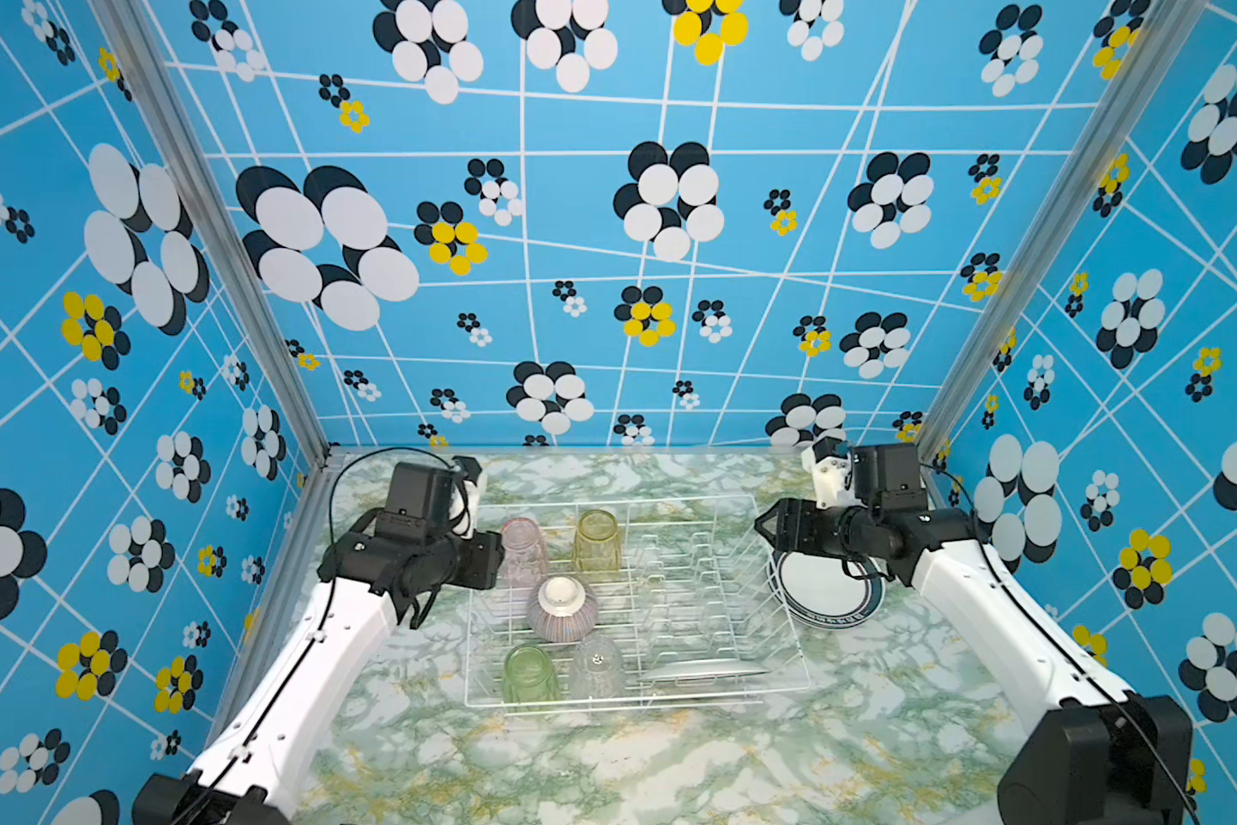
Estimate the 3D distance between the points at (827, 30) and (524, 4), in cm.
36.1
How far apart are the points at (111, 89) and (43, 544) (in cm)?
52.3
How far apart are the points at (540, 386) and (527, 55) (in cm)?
50.8
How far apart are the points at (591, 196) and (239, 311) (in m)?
0.575
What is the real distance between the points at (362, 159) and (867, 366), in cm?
87.3
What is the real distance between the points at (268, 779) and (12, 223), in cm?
59.6
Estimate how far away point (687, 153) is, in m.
0.862
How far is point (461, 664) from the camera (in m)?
0.951
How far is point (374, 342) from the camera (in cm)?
107.6
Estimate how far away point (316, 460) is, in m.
1.251
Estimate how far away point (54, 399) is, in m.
0.659
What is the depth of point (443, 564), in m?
0.650
